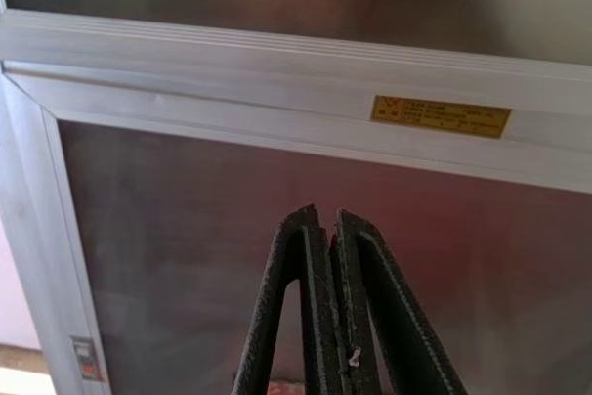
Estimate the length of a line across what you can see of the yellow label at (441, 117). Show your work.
Real size: about 8.8 cm
Edge pixels: (372, 110), (506, 124)
Apparent size = sqrt((506 - 372)^2 + (124 - 110)^2) = 135 px
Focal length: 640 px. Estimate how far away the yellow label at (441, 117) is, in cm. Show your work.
Distance from the camera = focal length * real size / apparent size = 640 * 8.8 / 135 = 41.7 cm
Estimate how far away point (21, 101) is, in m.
0.466
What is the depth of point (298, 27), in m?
0.396
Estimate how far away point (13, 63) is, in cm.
44.6
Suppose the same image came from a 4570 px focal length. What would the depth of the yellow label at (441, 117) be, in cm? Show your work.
Distance from the camera = focal length * real size / apparent size = 4570 * 8.8 / 135 = 297.9 cm
